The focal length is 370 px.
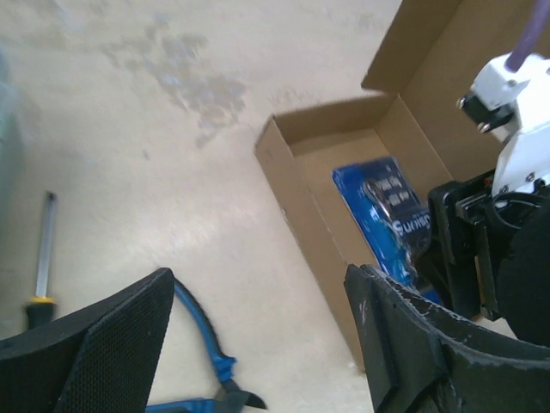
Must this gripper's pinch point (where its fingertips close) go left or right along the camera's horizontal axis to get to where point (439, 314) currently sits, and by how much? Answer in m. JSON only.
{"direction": "right", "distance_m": 0.045}

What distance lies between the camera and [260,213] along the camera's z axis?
1.279ft

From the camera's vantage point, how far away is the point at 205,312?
1.083ft

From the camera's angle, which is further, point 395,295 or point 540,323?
point 540,323

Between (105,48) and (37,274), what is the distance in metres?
0.265

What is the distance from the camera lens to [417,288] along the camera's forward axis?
386 mm

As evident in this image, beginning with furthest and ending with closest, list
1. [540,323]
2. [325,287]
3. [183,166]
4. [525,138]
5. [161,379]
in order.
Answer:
[183,166], [325,287], [161,379], [525,138], [540,323]

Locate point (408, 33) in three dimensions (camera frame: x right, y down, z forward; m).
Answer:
(0.129, -0.166, 0.351)

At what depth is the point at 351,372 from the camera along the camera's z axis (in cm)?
34.3

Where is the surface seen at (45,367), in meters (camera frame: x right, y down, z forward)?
(-0.040, 0.028, 0.065)

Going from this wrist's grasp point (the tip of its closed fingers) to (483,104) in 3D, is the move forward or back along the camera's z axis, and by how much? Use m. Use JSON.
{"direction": "forward", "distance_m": 0.050}

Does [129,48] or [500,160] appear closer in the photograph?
[500,160]

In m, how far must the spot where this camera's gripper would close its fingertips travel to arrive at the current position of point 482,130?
0.145

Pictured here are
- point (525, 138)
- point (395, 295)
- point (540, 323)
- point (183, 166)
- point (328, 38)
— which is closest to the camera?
point (395, 295)

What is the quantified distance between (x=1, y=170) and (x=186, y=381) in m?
0.225

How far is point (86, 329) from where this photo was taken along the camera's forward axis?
0.272 feet

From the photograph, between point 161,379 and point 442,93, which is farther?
point 442,93

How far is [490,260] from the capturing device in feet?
0.690

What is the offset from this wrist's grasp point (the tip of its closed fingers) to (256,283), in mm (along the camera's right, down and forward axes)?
(-15, 48, 207)

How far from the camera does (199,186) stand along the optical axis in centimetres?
38.4

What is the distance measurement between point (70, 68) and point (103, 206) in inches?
6.68

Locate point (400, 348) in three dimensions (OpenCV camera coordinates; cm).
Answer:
(3.3, 3.7, 9.3)

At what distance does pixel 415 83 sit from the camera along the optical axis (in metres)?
0.410

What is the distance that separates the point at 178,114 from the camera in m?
0.415

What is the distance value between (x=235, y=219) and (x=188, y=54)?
226 mm

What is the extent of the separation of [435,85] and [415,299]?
13.63 inches

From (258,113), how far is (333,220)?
0.522ft
